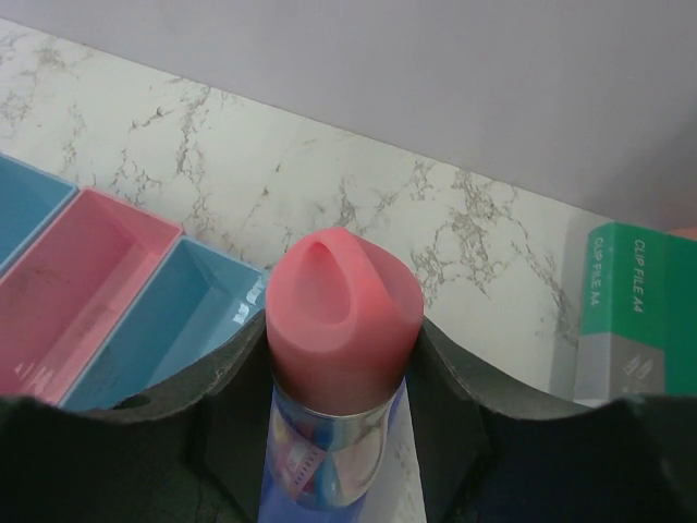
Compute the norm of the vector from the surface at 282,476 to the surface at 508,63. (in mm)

~275 mm

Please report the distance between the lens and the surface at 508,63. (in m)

~0.278 m

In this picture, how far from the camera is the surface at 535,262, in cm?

~33.4 cm

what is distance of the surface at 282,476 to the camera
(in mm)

~162 mm

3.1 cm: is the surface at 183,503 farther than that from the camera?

yes

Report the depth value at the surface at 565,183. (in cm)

~34.4 cm

